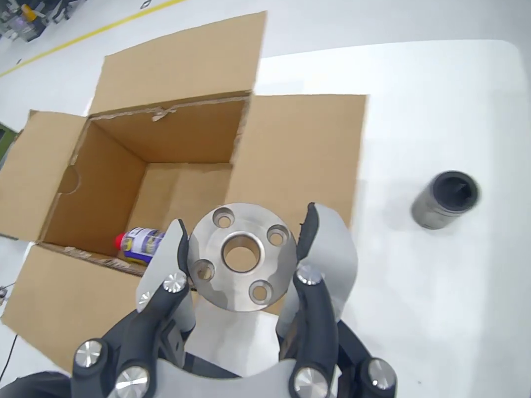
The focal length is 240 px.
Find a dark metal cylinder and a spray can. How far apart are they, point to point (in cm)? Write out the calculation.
Dark metal cylinder: at (444, 199), depth ≈ 25.1 cm
Spray can: at (141, 245), depth ≈ 38.6 cm
Gap across the image ≈ 39.2 cm
Depth gap = 38.6 - 25.1 = 13.5 cm
Total distance = √(gap across the image² + depth gap²) = √(39.2² + 13.5²) = 41.5 cm
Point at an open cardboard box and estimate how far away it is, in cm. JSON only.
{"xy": [305, 133], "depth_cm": 23.9}
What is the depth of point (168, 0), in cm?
223.3
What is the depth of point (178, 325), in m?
0.091
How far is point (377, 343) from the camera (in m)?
0.294
